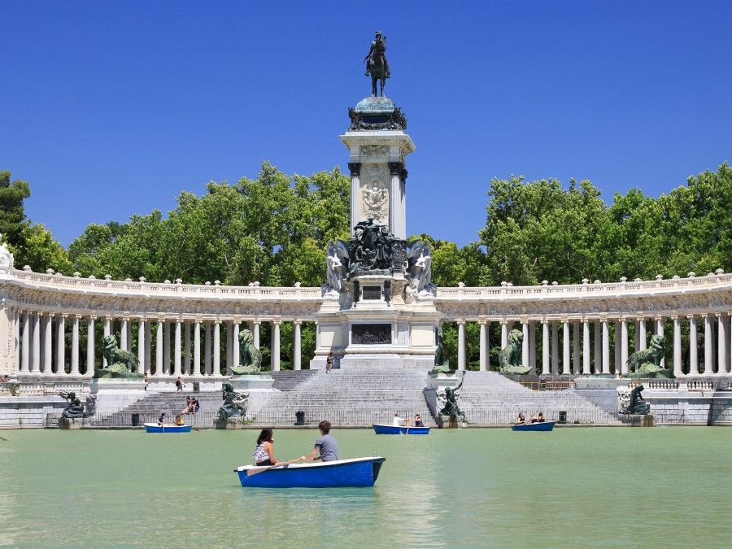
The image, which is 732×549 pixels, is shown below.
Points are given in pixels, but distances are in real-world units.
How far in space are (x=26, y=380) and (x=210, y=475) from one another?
1829 inches

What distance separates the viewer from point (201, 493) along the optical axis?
27443 millimetres

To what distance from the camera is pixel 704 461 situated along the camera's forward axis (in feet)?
116

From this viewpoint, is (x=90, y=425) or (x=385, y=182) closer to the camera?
(x=90, y=425)

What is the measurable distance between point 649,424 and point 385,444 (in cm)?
1931

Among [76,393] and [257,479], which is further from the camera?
[76,393]

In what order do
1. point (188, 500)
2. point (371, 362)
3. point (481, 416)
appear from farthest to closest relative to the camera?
point (371, 362) → point (481, 416) → point (188, 500)

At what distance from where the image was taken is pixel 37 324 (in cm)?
7913

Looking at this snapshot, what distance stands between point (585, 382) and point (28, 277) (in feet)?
111

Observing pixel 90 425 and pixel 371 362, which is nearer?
pixel 90 425

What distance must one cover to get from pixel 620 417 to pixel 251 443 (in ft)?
68.4

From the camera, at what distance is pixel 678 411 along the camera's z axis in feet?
197

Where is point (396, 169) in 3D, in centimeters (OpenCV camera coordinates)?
(179, -616, 7754)

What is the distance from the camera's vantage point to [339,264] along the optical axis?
76080 millimetres

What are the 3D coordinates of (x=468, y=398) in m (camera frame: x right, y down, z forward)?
(4.60, 5.61, 59.48)

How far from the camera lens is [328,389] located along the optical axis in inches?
2438

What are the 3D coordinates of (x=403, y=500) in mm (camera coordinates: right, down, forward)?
(732, 4376, 25552)

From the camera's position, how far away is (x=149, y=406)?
5982cm

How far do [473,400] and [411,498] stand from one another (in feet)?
111

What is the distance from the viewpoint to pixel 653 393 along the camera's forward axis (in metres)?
61.6

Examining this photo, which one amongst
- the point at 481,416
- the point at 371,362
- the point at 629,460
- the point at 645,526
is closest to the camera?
the point at 645,526

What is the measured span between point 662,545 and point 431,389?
39.5m

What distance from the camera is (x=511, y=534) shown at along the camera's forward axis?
828 inches
